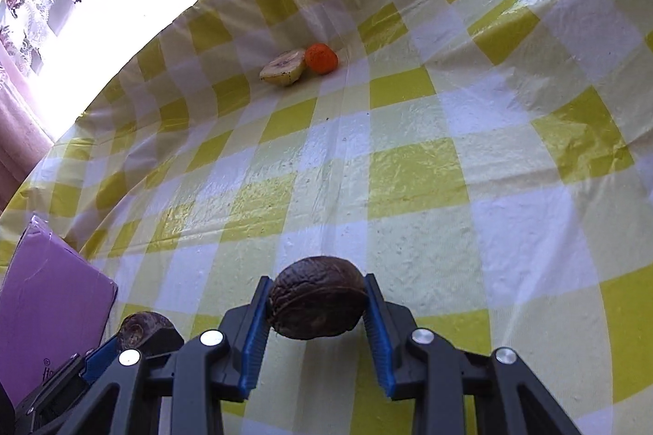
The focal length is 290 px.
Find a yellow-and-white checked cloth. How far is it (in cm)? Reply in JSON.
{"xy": [493, 151], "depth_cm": 14.2}
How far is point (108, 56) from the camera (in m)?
0.39
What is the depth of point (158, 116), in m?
0.40
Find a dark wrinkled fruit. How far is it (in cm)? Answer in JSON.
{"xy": [318, 297], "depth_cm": 9.2}
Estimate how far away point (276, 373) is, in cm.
12.2
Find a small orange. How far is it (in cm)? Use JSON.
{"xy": [320, 59], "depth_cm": 29.0}
